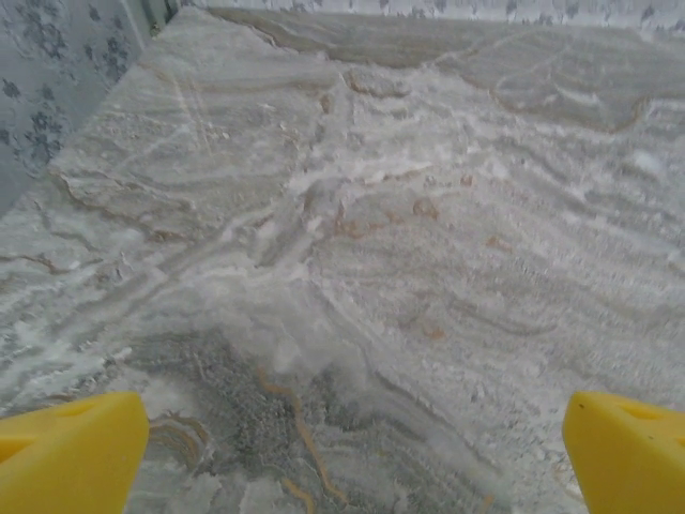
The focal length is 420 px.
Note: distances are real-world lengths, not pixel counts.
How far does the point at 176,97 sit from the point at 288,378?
231 mm

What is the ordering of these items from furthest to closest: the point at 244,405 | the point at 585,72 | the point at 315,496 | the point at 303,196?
the point at 585,72 > the point at 303,196 > the point at 244,405 > the point at 315,496

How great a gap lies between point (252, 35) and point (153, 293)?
25.2cm

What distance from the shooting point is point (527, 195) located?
9.29 inches

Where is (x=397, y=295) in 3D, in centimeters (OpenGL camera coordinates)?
(2.4, -1.8, -20.1)

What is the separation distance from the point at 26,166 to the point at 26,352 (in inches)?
7.60

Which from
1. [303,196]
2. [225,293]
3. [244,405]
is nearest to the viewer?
[244,405]

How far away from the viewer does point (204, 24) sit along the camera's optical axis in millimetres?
367

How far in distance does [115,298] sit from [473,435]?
0.175m

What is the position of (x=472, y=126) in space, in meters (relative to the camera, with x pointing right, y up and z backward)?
(0.081, 0.085, -0.273)

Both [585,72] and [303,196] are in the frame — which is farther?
[585,72]

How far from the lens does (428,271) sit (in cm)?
20.8

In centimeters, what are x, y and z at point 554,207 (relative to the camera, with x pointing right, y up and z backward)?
(11.4, 2.8, -23.1)

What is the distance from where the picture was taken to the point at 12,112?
29.6 centimetres

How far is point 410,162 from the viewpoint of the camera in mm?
254

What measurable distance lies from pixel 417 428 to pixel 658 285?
138 mm

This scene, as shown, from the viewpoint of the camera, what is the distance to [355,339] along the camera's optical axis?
18.8 centimetres

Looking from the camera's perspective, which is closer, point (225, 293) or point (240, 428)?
point (240, 428)

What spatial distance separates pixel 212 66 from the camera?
0.325 metres

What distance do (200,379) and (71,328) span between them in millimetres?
71

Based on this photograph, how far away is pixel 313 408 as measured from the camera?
17.0 cm

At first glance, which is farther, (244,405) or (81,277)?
(81,277)

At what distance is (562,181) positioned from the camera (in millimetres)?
242
